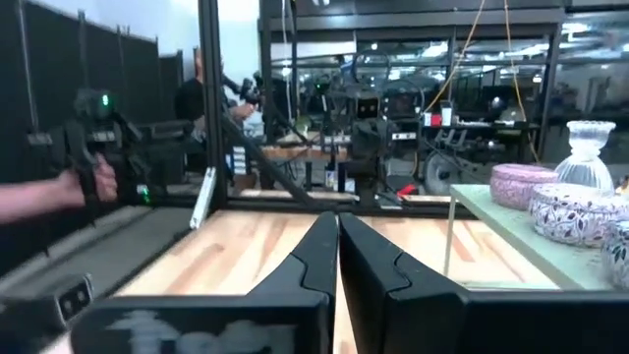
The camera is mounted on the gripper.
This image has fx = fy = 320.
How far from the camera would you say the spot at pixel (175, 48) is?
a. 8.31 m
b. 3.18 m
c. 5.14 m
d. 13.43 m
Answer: b.
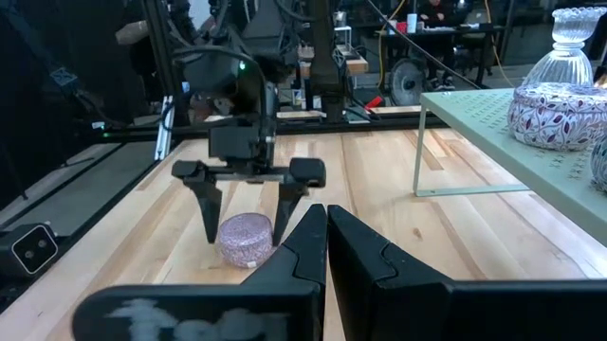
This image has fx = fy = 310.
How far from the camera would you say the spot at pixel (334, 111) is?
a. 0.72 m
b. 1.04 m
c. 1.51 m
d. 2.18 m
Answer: a.
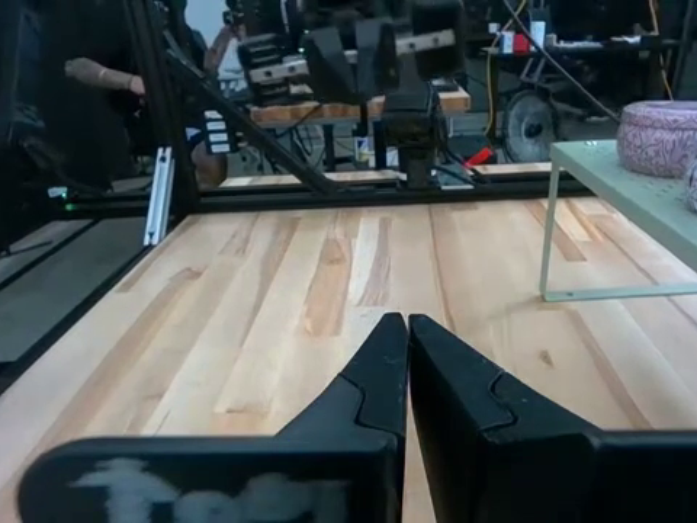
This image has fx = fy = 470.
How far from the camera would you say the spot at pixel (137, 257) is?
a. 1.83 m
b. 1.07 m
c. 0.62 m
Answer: c.
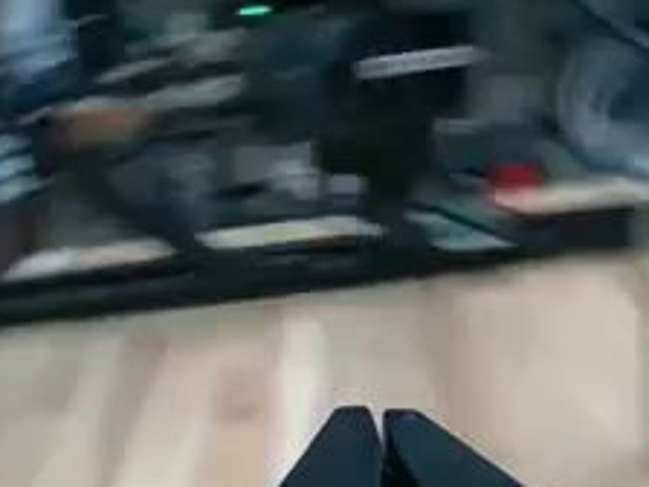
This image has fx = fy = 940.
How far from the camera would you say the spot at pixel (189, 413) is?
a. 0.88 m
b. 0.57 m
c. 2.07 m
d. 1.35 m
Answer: b.
